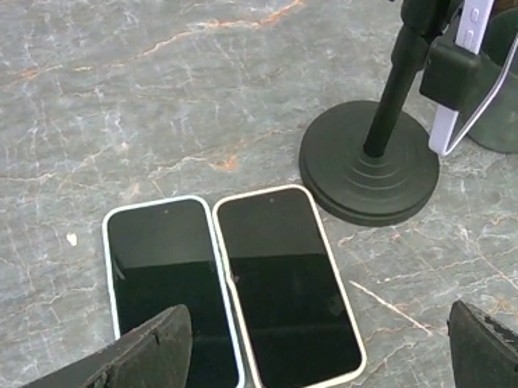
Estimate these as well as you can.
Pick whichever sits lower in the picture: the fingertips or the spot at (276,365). the spot at (276,365)
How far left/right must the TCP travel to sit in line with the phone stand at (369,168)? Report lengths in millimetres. right 35
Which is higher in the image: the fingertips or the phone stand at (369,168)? the phone stand at (369,168)
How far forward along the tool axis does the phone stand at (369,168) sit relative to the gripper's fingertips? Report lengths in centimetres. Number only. 23.4
